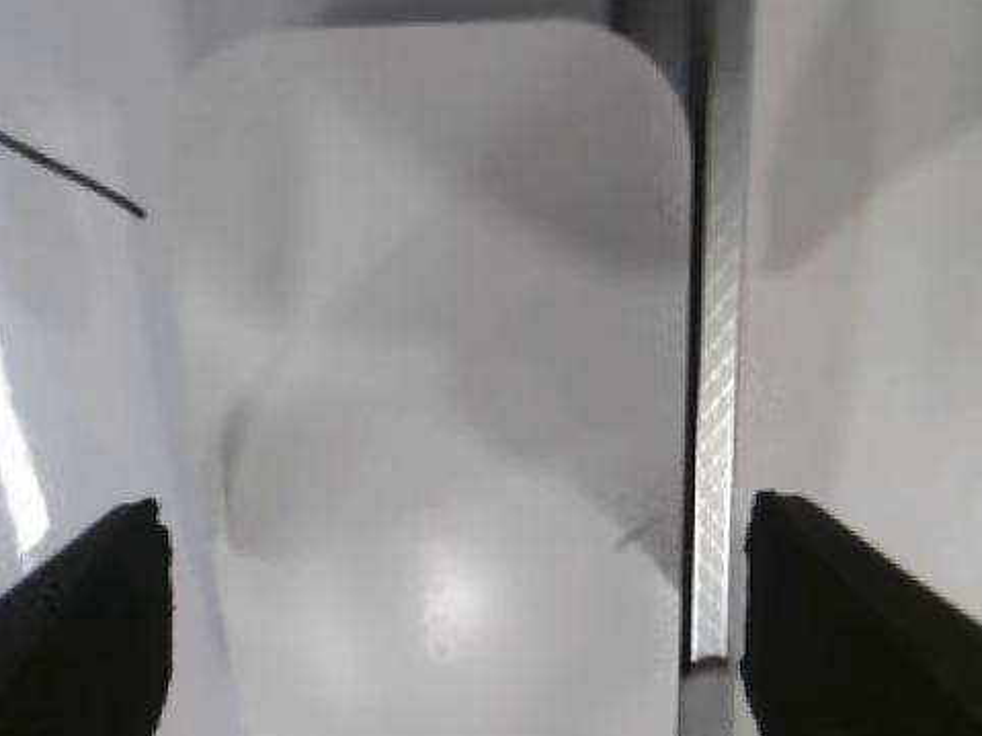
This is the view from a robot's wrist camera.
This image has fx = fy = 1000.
Input: On the wrist camera, does the arm need to shift up or down to be pointed dead at the white eraser near (435, 347)?
Output: up
Input: In the direction the fingers point, how far is the white eraser near (435, 347) ahead of the jaws (inches)?
Output: 0.4 inches
